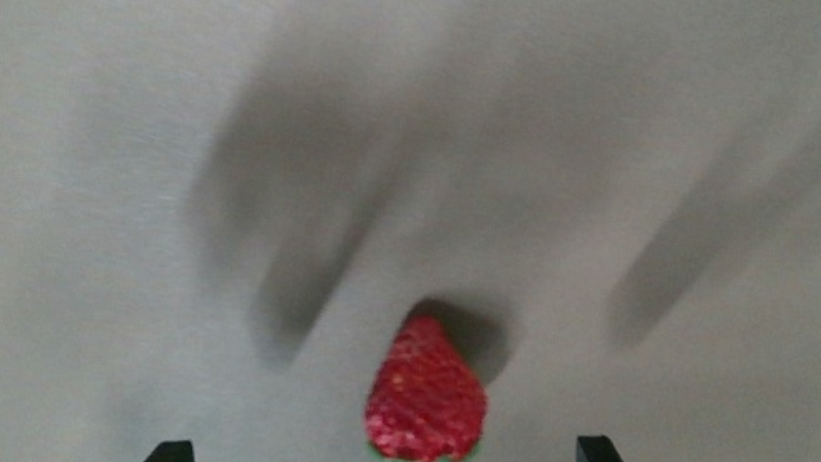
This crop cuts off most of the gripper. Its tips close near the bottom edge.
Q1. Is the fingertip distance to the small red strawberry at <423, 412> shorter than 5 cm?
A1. Yes.

